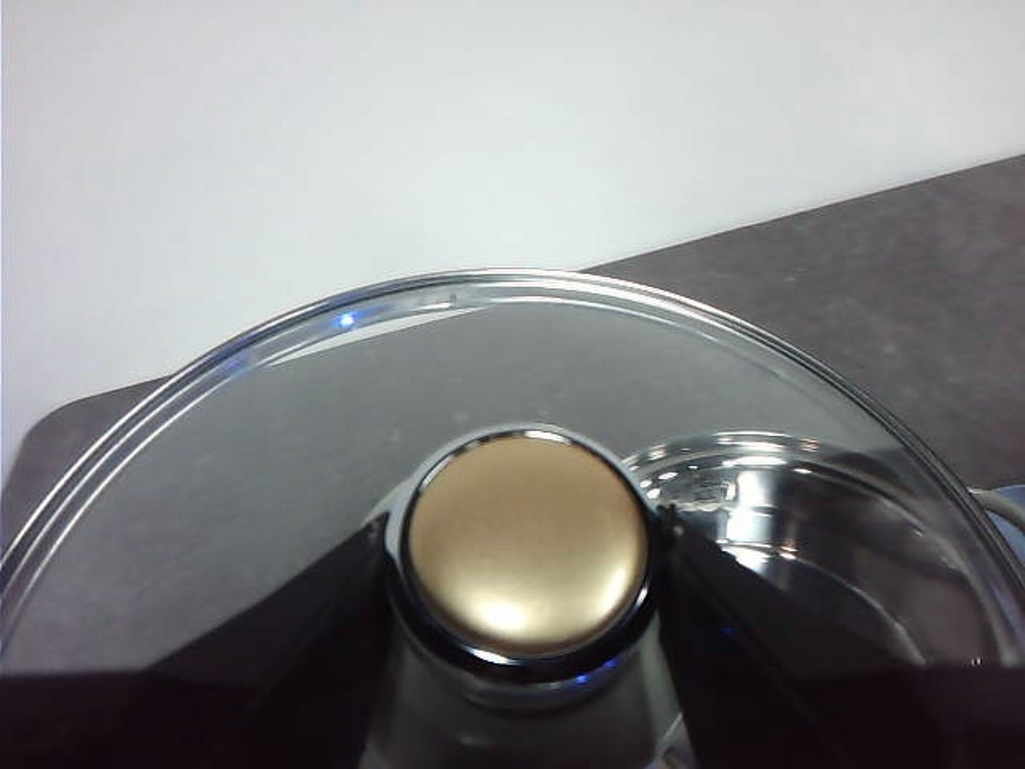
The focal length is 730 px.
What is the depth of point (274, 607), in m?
0.094
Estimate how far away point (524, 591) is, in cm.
9.9
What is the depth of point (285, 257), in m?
0.786
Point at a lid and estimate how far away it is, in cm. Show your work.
Pixel: (902, 567)
Endpoints: (32, 518), (984, 518)
Size in pixels = 984 - 32 = 952 px
Real size ≈ 22.6 cm
Depth = focal length * real size / size in pixels = 730 * 22.6 / 952 = 17.3 cm
